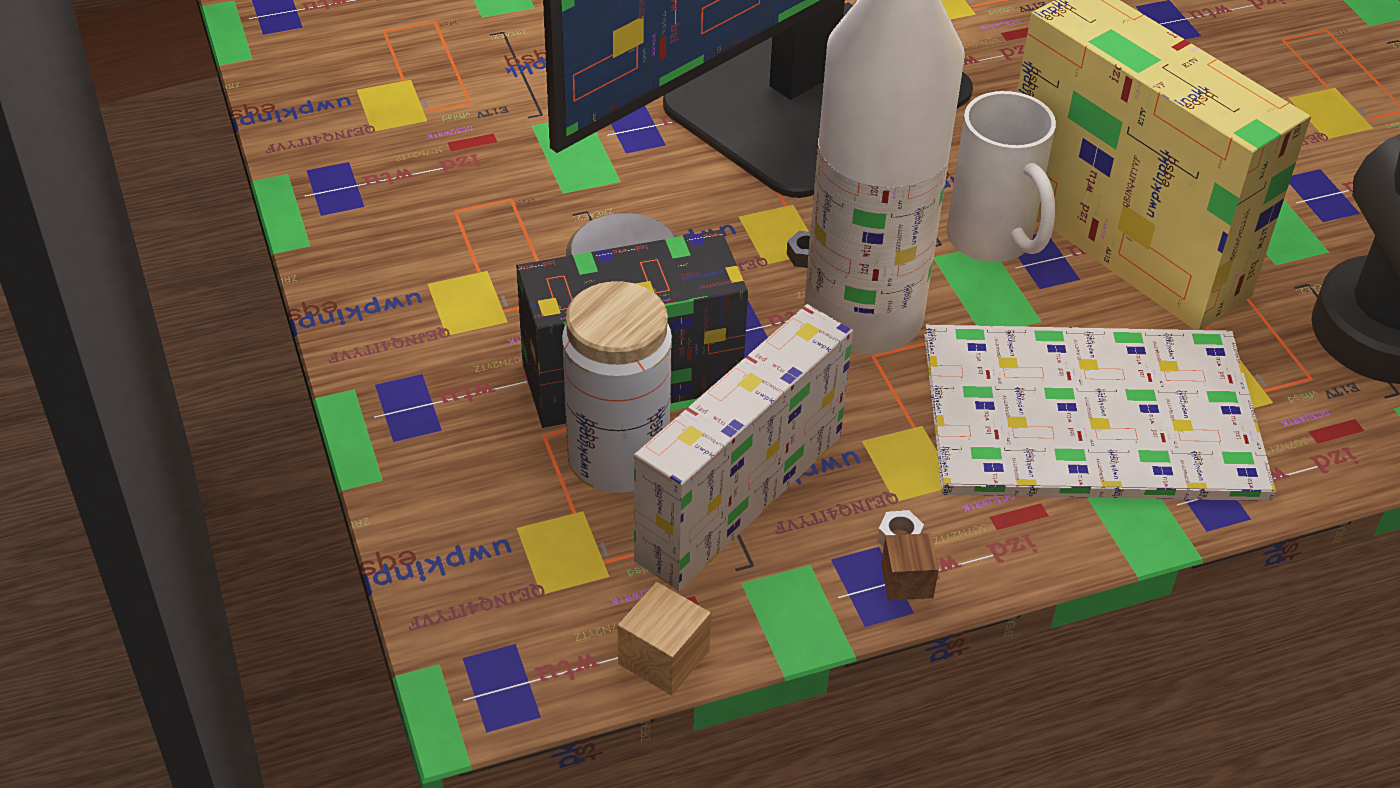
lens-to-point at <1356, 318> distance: 1.31 meters
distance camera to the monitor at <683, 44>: 1.36 meters
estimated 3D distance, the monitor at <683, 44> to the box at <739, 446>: 0.36 meters
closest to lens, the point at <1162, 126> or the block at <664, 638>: The block at <664, 638>
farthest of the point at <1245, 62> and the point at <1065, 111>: The point at <1245, 62>
